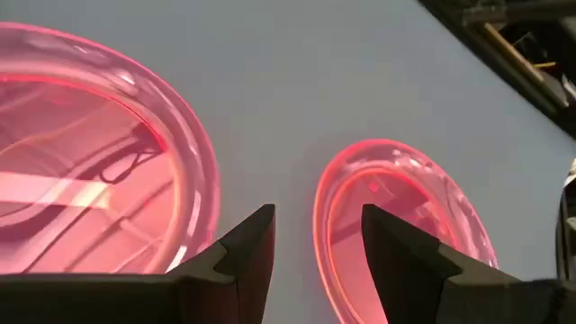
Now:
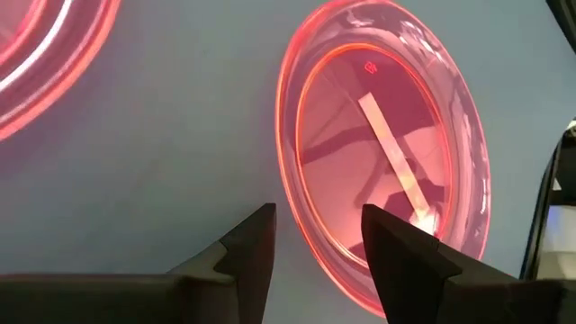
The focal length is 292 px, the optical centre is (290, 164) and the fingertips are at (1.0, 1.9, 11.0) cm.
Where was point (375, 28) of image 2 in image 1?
[376, 160]
